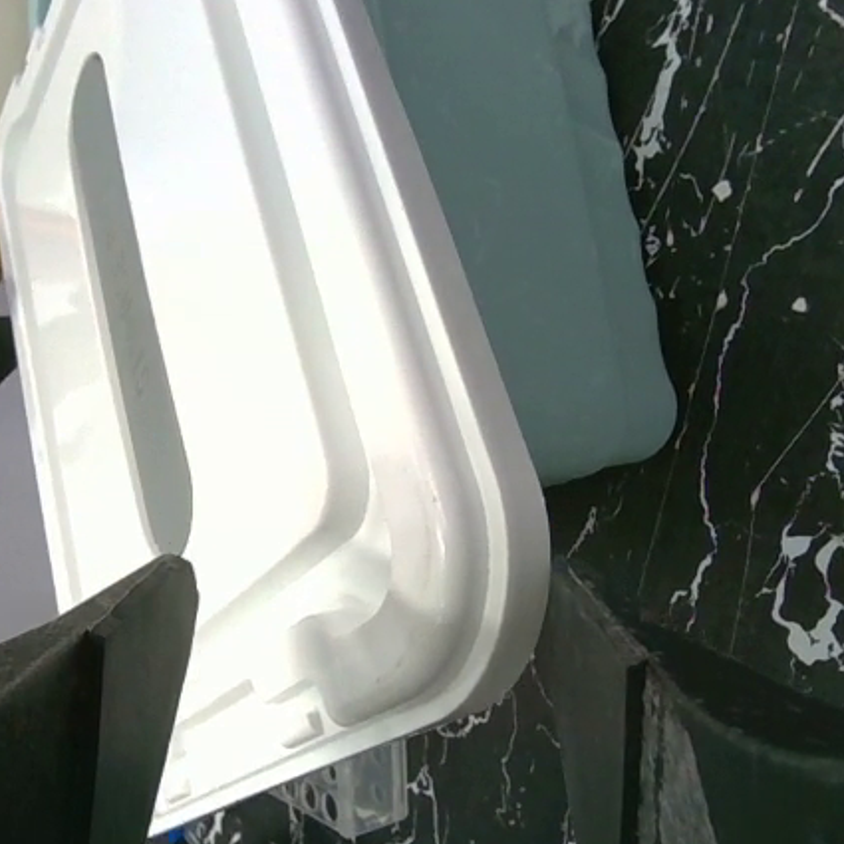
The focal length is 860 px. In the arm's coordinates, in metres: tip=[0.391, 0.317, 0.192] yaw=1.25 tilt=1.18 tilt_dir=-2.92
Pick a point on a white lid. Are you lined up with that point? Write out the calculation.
White lid: pixel (275, 425)
Going straight down, the gripper lands at: (394, 573)
Offset right in the image ≈ -0.041 m
Offset up in the image ≈ 0.028 m
Image right, in the arm's axes = (cos(yaw), sin(yaw)) = (cos(1.25), sin(1.25)) = (0.315, 0.949)
Image up, in the arm's axes = (-sin(yaw), cos(yaw)) = (-0.949, 0.315)
Move = offset right · image right + offset up · image up = -0.041 · (0.315, 0.949) + 0.028 · (-0.949, 0.315) = (-0.039, -0.030) m
Target = tip + move = (0.391, 0.317) + (-0.039, -0.030) = (0.352, 0.287) m
Length of the move = √((-0.039)² + (-0.030)²) = 0.049 m
Lined up (within 0.02 m)? 0.049 ≥ 0.02, so no
